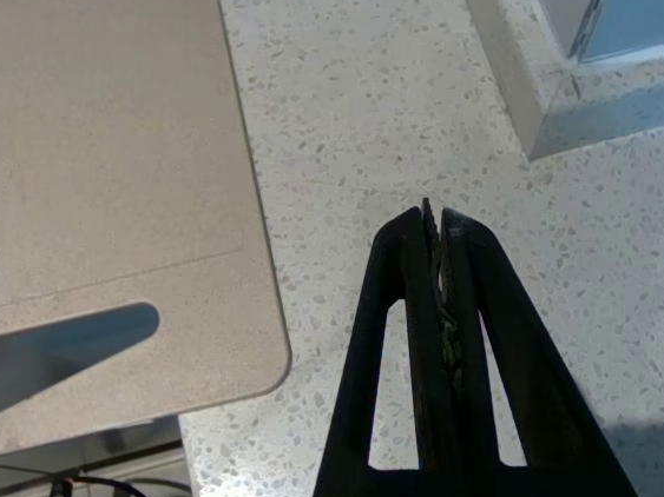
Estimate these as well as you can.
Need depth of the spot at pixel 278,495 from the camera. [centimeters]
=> Close to 29.1 centimeters.
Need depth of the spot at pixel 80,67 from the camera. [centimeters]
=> Close to 36.2 centimeters.
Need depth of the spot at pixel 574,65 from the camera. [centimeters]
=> Close to 29.3 centimeters.
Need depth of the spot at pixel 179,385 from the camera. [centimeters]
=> Close to 30.5 centimeters.
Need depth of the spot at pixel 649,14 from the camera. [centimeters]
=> Close to 27.2 centimeters.
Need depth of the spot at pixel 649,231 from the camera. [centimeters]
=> Close to 31.5 centimeters.
